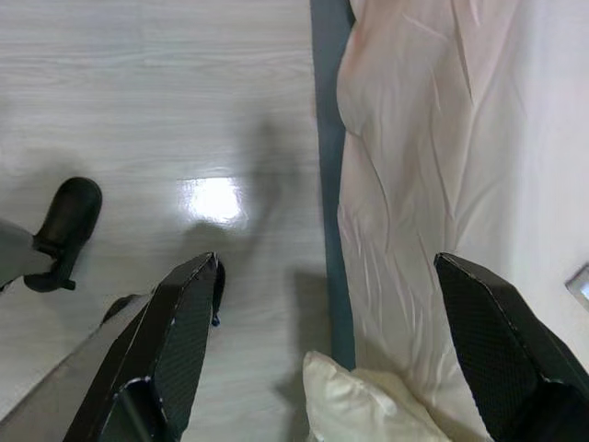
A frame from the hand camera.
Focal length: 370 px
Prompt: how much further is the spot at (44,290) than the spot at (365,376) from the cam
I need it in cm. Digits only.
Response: 21.7

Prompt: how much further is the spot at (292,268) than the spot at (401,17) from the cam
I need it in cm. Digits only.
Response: 40.0

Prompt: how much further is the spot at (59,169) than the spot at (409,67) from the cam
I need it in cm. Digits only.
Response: 31.4

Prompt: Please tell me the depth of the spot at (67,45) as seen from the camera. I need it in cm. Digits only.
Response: 58.6

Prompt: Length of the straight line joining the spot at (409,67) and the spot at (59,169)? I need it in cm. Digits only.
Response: 57.2

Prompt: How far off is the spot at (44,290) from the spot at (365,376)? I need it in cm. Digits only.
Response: 51.7

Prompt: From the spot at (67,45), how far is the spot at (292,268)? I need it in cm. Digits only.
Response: 52.1

